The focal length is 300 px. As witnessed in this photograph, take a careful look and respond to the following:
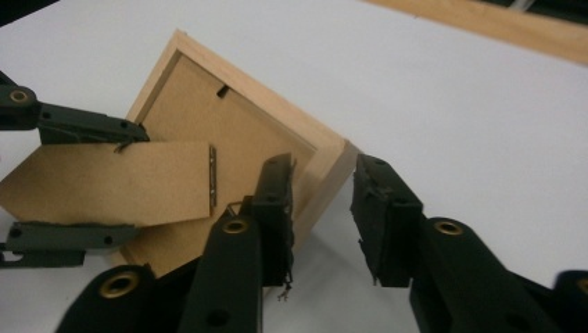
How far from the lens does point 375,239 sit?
0.080m

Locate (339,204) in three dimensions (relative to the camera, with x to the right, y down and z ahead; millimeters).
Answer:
(29, 24, 189)

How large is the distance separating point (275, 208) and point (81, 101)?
0.283 metres

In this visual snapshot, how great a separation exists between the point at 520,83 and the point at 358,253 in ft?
0.633

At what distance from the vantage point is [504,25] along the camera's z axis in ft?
1.021

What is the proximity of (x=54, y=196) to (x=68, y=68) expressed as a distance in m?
0.242

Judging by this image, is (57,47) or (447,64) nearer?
(447,64)

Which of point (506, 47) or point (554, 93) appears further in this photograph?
point (506, 47)

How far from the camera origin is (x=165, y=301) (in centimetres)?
5.7

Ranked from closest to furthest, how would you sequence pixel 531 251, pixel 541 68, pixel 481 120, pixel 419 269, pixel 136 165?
1. pixel 419 269
2. pixel 136 165
3. pixel 531 251
4. pixel 481 120
5. pixel 541 68

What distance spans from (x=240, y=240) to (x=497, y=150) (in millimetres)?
205

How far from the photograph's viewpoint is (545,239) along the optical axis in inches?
6.54

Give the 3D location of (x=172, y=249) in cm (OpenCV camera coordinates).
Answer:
(-5.7, 3.9, 14.2)

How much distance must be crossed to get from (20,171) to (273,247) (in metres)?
0.125

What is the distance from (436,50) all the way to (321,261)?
21.6cm

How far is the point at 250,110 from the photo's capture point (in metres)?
0.136

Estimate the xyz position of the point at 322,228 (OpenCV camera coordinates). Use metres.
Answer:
(0.017, 0.037, 0.181)

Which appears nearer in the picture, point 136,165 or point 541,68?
point 136,165

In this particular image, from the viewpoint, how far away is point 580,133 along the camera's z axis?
204 millimetres

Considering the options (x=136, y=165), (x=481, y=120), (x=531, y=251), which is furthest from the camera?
(x=481, y=120)

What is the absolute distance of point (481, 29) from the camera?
0.311m

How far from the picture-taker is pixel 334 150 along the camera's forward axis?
112 millimetres

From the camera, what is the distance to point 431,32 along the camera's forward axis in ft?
0.927
